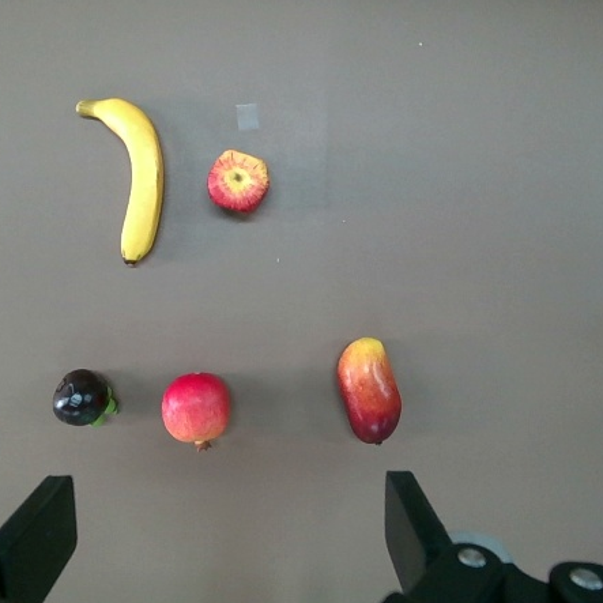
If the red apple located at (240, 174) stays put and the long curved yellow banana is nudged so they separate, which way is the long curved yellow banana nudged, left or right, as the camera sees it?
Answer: left
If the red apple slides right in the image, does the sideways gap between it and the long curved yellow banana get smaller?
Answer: no
